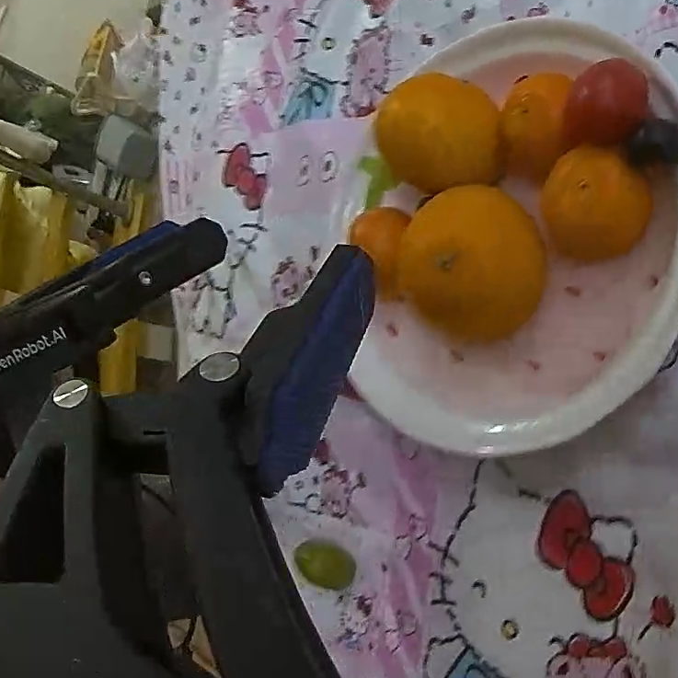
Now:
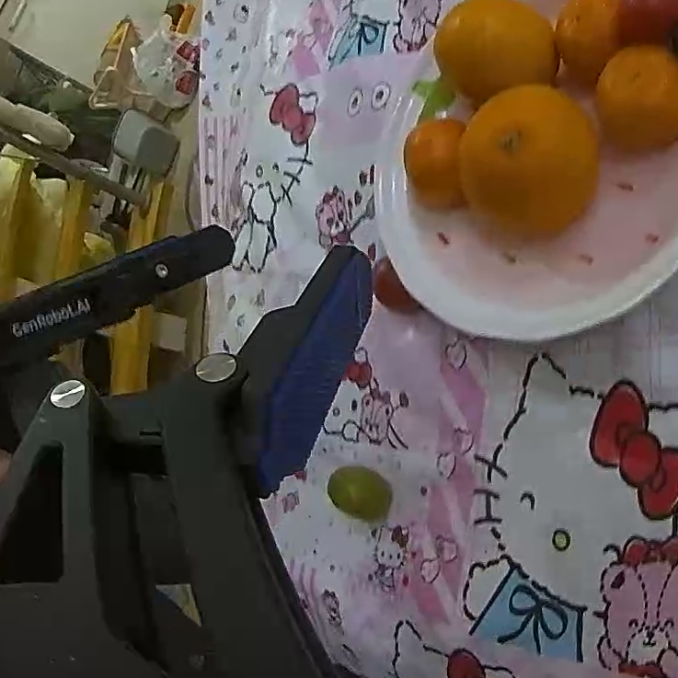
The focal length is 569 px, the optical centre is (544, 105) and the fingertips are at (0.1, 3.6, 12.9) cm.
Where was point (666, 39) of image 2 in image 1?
[619, 142]
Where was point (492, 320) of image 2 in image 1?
[437, 428]
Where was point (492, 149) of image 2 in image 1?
[430, 265]
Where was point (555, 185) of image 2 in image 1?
[497, 296]
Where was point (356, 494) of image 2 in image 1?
[321, 564]
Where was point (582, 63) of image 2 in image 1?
[531, 155]
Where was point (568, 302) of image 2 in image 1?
[512, 416]
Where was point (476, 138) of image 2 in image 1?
[416, 245]
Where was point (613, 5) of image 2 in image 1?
[562, 99]
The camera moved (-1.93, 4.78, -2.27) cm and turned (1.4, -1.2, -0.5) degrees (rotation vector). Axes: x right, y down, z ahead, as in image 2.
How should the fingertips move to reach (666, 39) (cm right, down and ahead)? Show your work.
Same point in image 1: (619, 142)
Lens distortion: small
Without the rotation = (619, 142) rotated by (-1.4, 1.2, 0.5) degrees = (631, 157)
Disparity in y = 157 - 39 = 118 px
Pixels from centre = 157 - 105 = 52 px
Depth = (focal length × move down - pixels from centre × move ahead) / disparity = (569 × 4.78 - 52 × (-2.27)) / 118 = (2719.82 - (-118.04)) / 118 = 2837.86 / 118 = 24.0 cm
Right of the camera ≈ 5.3 cm
Down from the camera ≈ -2.9 cm
Offset = (right, down, depth) - fingertips = (5.3, -2.9, 24.0) - (0.1, 3.6, 12.9) = (5.2, -6.5, 11.1) cm
Is that point where the fingertips would close? no
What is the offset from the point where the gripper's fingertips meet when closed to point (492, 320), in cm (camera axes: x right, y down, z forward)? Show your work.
Same point in image 1: (437, 428)
Lens distortion: too large to triangulate
Estimated depth ≈ 22.5 cm
Right of the camera ≈ -2.2 cm
Down from the camera ≈ 9.0 cm
Offset = (right, down, depth) - fingertips = (-2.2, 9.0, 22.5) - (0.1, 3.6, 12.9) = (-2.3, 5.4, 9.6) cm
Is that point where the fingertips would close? no
